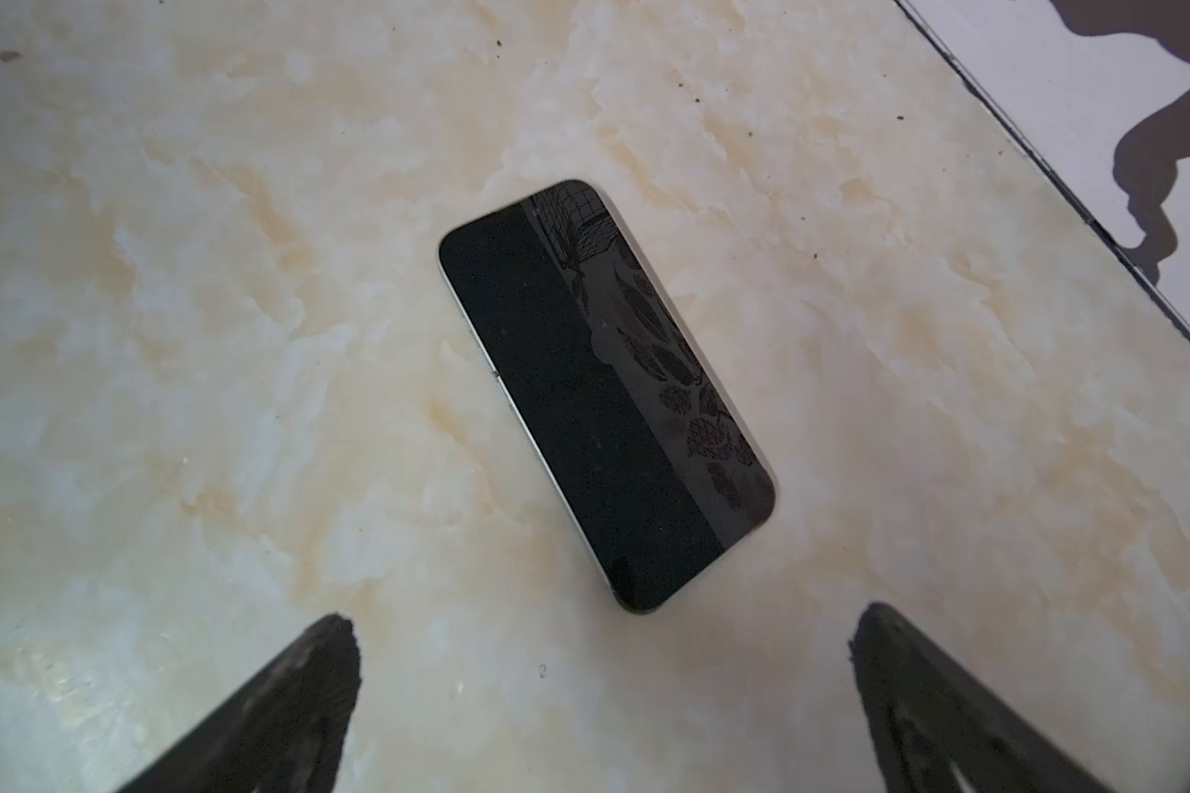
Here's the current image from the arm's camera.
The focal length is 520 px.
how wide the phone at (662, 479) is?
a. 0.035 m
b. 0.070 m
b

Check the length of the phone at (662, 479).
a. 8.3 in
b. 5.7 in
b

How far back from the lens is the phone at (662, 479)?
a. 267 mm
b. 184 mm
b

